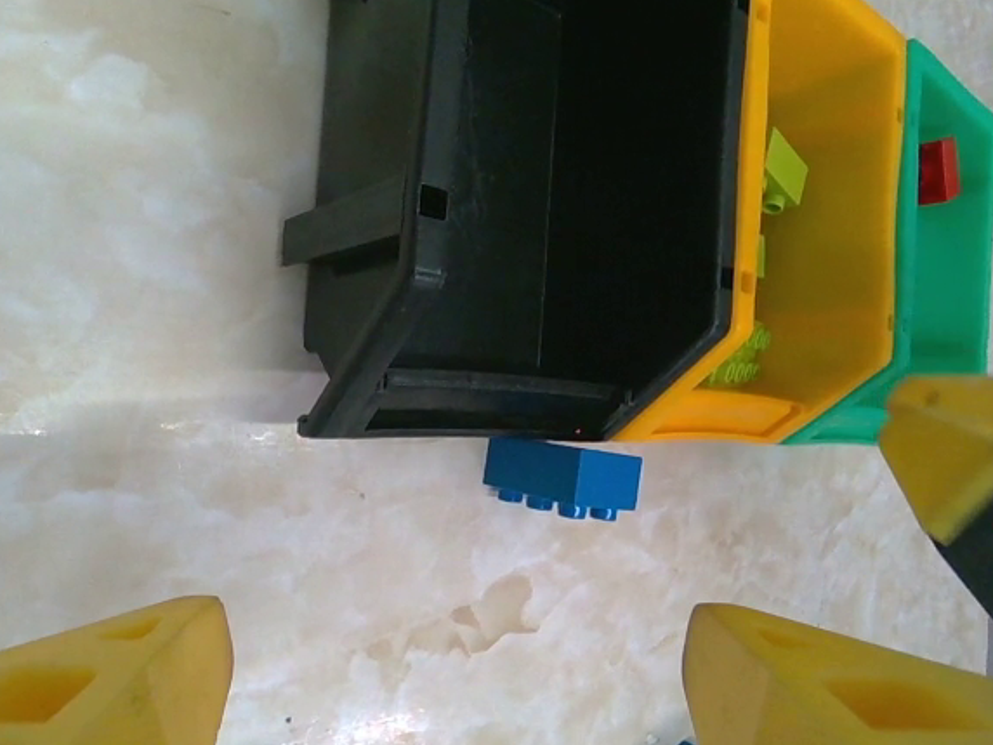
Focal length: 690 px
Prompt: If only the gripper can move, must it move right to line up with the red lego at pixel 936,171?
Response: yes

Prompt: How should the gripper move laterally to line up with the green bin at pixel 950,296: to the right or to the left?
Response: right

Prompt: To get to the green bin at pixel 950,296, what vertical direction in the photo does the red lego at pixel 936,171 need to move in?
Response: down

